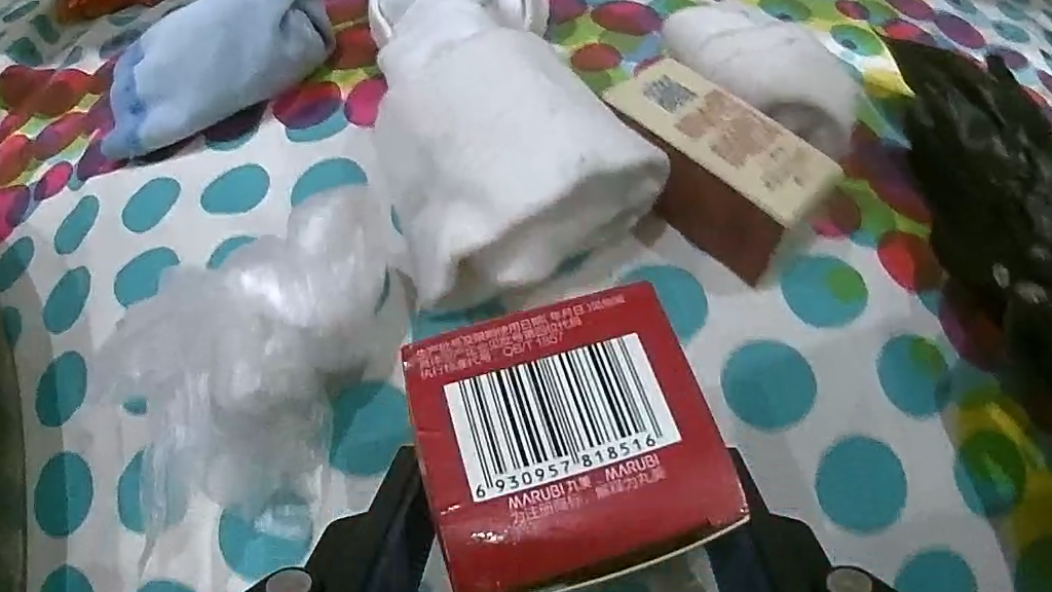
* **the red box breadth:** 43 mm
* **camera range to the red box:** 90 mm
